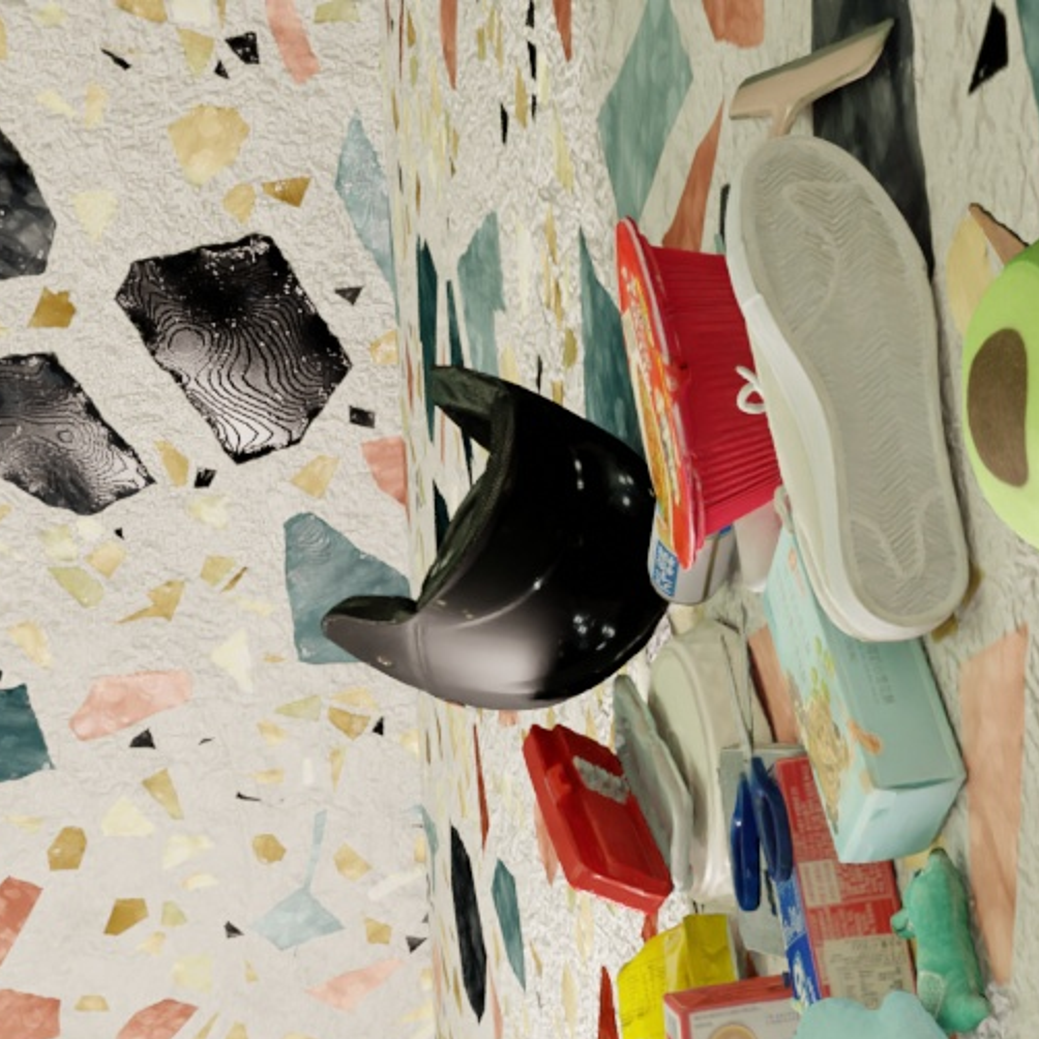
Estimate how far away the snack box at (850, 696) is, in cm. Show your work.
Edge pixels: (788, 532), (892, 860)
Physical size ≈ 17.5 cm
Size in the image = √((892 - 788)² + (860 - 532)²) = 344 px
Focal length ≈ 1900 px
Distance = focal length · physical size / size in the image = 1900 · 17.5 / 344 = 96.7 cm
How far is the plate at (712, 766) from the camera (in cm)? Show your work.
Edge pixels: (677, 632), (731, 906)
Physical size ≈ 19.0 cm
Size in the image = √((731 - 677)² + (906 - 632)²) = 279 px
Distance = focal length · physical size / size in the image = 1900 · 19.0 / 279 = 129.4 cm
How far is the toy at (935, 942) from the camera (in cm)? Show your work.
Edge pixels: (928, 852), (965, 1034)
Physical size ≈ 9.1 cm
Size in the image = √((965 - 928)² + (1034 - 852)²) = 186 px
Distance = focal length · physical size / size in the image = 1900 · 9.1 / 186 = 93.0 cm
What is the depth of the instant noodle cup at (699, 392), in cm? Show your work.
Edge pixels: (626, 219), (688, 568)
Physical size ≈ 19.6 cm
Size in the image = √((688 - 626)² + (568 - 219)²) = 354 px
Distance = focal length · physical size / size in the image = 1900 · 19.6 / 354 = 105.2 cm
